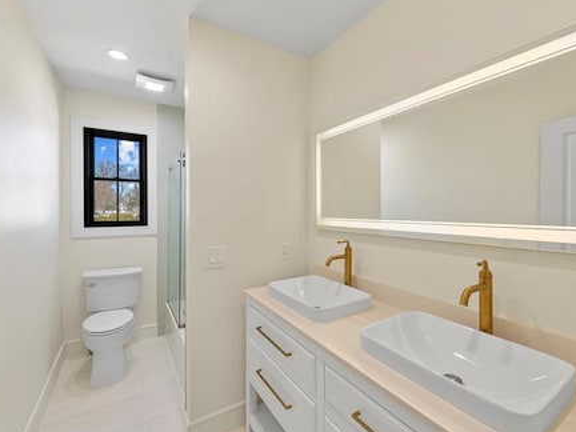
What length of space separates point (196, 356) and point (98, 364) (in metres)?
1.10

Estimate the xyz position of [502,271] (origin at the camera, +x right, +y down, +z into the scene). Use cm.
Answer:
(79, 20, 102)

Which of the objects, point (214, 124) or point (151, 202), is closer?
point (214, 124)

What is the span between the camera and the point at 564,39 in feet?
2.76

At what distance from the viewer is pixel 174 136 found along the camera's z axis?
3073 mm

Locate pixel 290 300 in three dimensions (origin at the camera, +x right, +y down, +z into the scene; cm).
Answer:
(2, 41, 143)

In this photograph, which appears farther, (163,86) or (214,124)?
(163,86)

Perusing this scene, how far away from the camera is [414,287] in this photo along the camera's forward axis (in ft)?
4.38

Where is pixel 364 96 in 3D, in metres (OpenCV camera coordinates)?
(0.45, -0.69, 1.61)

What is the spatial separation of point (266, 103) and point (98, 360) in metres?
2.28

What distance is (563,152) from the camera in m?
0.87

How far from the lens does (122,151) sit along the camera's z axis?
294cm

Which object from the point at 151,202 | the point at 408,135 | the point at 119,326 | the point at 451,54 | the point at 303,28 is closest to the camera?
the point at 451,54

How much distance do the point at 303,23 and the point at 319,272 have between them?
157 centimetres

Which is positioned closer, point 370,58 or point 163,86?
point 370,58

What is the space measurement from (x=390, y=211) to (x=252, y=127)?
999 millimetres

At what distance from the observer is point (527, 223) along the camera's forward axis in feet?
3.13

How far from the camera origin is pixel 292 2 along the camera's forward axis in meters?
1.50

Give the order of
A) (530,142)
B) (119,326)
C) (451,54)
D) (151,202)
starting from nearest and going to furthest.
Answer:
(530,142) → (451,54) → (119,326) → (151,202)

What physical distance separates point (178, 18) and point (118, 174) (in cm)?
181

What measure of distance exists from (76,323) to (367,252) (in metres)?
2.73

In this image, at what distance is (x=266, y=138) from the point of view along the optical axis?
189 cm

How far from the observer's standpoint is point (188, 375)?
1736 millimetres
